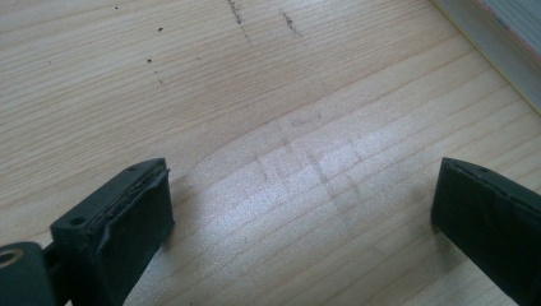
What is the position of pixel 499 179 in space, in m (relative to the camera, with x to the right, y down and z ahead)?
(0.058, 0.007, 0.070)

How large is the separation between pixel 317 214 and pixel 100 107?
9.8cm

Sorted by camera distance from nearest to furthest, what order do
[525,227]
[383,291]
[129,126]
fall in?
[525,227] < [383,291] < [129,126]

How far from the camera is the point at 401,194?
0.330 ft

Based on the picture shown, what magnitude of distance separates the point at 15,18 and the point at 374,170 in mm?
179

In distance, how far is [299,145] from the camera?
0.11 m

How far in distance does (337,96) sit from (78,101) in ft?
0.36

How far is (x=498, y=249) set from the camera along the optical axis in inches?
2.59

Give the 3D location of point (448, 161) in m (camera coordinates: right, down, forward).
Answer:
(0.052, 0.002, 0.080)

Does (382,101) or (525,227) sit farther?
(382,101)

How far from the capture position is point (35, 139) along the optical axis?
0.11 m

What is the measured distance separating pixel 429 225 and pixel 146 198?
93 mm

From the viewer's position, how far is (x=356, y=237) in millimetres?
96

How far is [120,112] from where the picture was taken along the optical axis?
0.11m

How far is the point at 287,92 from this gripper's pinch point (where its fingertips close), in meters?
0.03

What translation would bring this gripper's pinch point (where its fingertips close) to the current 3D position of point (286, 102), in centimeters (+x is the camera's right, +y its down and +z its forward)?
(-0.4, -2.3, 0.3)

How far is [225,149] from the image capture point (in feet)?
0.35

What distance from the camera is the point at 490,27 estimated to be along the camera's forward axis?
112mm

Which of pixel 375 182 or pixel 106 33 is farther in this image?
pixel 106 33

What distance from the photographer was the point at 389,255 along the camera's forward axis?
3.68 inches

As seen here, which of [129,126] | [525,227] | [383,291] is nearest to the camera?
[525,227]

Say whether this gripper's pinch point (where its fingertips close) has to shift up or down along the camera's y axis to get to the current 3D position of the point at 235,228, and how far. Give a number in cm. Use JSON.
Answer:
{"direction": "down", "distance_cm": 2.5}

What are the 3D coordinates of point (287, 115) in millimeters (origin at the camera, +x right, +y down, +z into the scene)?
(7, -15, 112)

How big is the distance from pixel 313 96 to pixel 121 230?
84mm

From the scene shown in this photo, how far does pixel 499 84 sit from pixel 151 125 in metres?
0.15

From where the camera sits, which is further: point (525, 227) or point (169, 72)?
point (169, 72)

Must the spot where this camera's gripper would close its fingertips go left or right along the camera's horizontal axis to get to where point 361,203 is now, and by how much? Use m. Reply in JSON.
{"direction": "right", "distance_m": 0.023}
